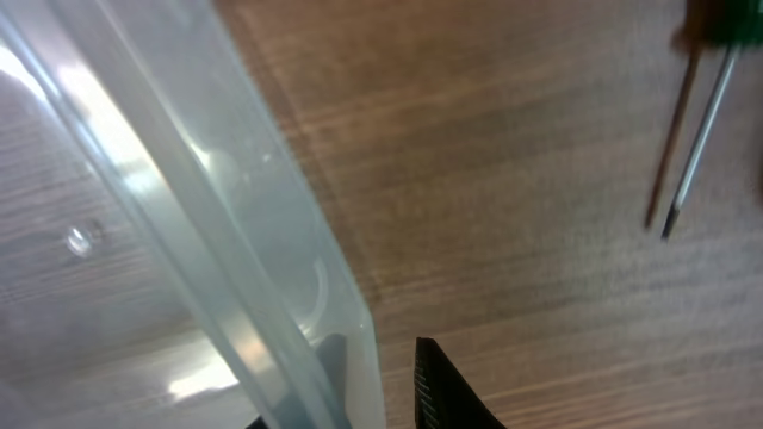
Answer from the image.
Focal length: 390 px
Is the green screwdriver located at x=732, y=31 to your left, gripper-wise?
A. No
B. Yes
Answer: A
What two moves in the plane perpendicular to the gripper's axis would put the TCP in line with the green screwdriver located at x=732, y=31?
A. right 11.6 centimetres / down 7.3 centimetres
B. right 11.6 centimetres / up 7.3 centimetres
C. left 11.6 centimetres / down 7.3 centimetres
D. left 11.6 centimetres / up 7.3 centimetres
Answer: B
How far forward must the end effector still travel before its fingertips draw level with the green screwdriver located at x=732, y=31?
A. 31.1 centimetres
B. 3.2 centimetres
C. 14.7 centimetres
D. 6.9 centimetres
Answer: D
